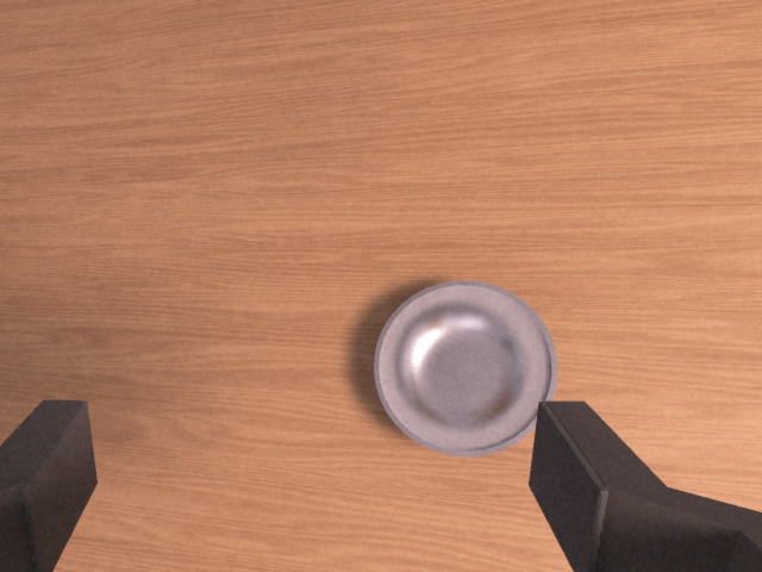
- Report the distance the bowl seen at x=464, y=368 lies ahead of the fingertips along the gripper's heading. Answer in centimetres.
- around 23.8 centimetres
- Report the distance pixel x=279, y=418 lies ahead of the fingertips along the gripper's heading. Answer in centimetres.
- around 25.2 centimetres
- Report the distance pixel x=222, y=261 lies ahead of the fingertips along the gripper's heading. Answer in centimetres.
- around 33.3 centimetres
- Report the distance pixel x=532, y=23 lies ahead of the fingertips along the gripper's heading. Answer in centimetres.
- around 37.5 centimetres
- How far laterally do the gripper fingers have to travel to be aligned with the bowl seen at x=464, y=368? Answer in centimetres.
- right: 9.4 centimetres
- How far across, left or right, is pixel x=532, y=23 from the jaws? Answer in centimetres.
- right: 15.5 centimetres
